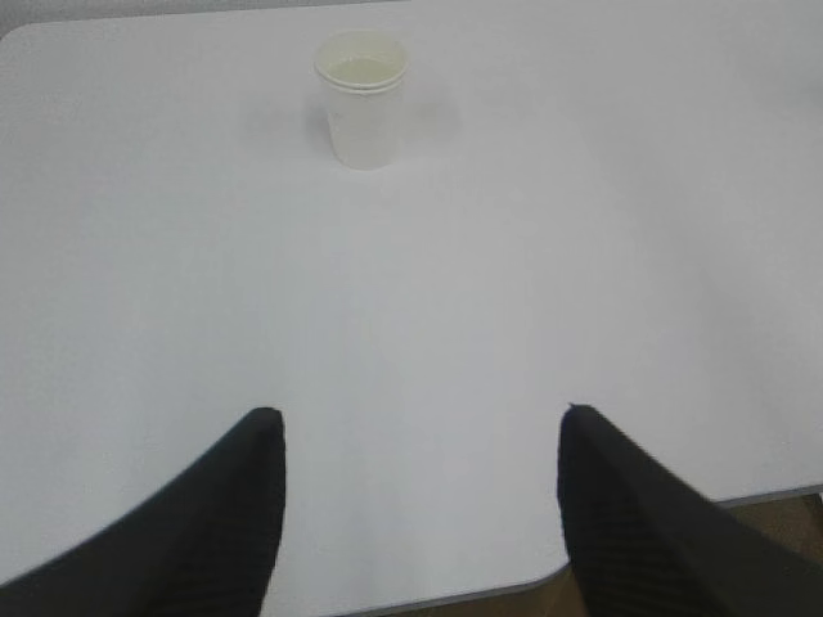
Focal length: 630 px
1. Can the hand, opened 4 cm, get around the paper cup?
nope
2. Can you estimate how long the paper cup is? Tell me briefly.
10.4 cm or so.
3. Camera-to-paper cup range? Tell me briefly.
45.0 cm.
